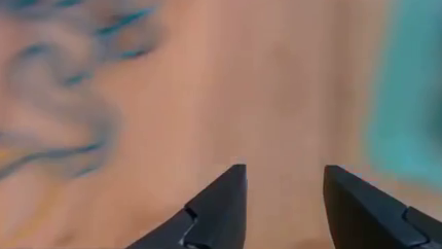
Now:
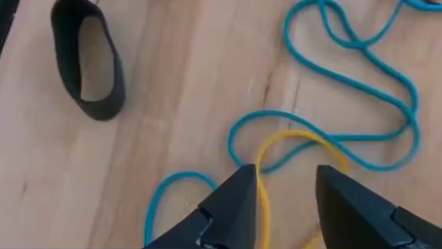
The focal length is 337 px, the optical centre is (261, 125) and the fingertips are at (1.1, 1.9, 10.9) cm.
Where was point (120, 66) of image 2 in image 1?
out of view
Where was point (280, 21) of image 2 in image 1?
[8, 61]
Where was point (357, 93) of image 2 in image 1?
[64, 118]
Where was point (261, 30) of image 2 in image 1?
out of view
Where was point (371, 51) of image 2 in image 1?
[82, 88]
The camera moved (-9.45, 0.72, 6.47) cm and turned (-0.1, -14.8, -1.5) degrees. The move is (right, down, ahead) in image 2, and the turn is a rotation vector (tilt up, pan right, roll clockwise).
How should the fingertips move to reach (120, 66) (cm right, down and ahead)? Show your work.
In image 1: out of view, so can't triangulate
Estimated depth ~ 14.9 cm
Right of the camera = (x - centre x) * depth / focal length = (120 - 261) * 14.9 / 337 = -6.2 cm
Down from the camera = (y - centre y) * depth / focal length = (66 - 125) * 14.9 / 337 = -2.6 cm
Offset = (right, down, depth) - fingertips = (-6.2, -2.6, 14.9) - (1.1, 1.9, 10.9) = (-7.3, -4.5, 4.0) cm
Between the fingers? no
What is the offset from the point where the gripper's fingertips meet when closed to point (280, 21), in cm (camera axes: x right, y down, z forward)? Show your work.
In image 1: (8, 61)
Lens distortion: small
With the camera's turn undone = (8, 61) rotated by (0.1, 14.8, 1.5) degrees = (126, 65)
Disparity in x = 126 - 280 = -154 px
Pixels from centre = 126 - 261 = -135 px
Depth = (focal length * move right - pixels from centre * move ahead) / disparity = (337 * (-9.45) - (-135) * 6.47) / (-154) = (-3184.65 - (-873.45)) / (-154) = -2311.2 / (-154) = 15.0 cm
Right of the camera = (x - centre x) * depth / focal length = (280 - 261) * 15.0 / 337 = 0.8 cm
Down from the camera = (y - centre y) * depth / focal length = (21 - 125) * 15.0 / 337 = -4.6 cm
Offset = (right, down, depth) - fingertips = (0.8, -4.6, 15.0) - (1.1, 1.9, 10.9) = (-0.3, -6.5, 4.1) cm
Between the fingers? no
